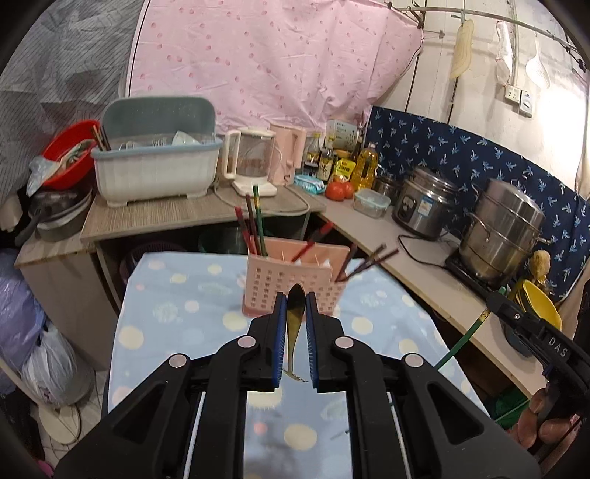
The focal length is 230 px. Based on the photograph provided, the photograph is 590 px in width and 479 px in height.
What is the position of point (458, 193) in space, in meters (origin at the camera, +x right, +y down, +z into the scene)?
(0.787, -0.220, 0.879)

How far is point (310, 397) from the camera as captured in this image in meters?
0.292

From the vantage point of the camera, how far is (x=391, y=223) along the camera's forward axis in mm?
900

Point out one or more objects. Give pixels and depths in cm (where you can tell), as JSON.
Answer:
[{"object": "pink perforated utensil holder", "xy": [294, 279]}, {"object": "pink curtain", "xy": [273, 63], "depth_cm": 73.3}, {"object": "gold fork", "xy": [295, 324], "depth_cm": 12.2}, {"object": "kettle", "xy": [251, 162], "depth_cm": 74.1}, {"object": "blue dotted tablecloth", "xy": [177, 306], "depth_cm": 38.3}, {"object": "counter", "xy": [192, 210], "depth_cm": 59.1}]

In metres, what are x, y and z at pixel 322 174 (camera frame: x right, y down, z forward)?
(0.134, -0.330, 1.112)

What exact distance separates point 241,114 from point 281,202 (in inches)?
16.98

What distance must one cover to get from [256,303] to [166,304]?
0.593ft

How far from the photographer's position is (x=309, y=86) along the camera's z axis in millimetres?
897

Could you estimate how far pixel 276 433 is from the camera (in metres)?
0.230

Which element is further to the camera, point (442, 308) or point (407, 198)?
point (407, 198)

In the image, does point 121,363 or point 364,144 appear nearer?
point 121,363

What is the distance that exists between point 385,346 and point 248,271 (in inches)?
12.36

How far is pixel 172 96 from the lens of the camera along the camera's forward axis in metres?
0.515

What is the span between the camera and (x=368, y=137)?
4.120ft

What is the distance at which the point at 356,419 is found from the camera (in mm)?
43

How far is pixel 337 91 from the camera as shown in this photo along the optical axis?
1006 mm

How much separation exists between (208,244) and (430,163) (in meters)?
1.115

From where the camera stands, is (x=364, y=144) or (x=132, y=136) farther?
(x=364, y=144)
